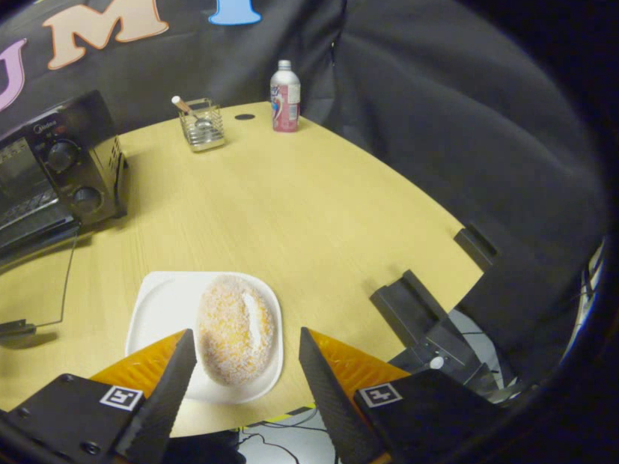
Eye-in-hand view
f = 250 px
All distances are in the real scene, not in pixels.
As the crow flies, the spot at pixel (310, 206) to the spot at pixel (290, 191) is 5 centimeters.
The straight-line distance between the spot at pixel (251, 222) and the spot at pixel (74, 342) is 28 centimeters.
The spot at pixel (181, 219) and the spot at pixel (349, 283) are 23 centimeters apart.
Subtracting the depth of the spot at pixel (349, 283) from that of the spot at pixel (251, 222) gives 5 centimeters.
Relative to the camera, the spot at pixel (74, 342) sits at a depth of 14 centimeters.
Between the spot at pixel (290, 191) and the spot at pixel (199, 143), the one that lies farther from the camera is the spot at pixel (199, 143).
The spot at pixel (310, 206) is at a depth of 33 centimeters.
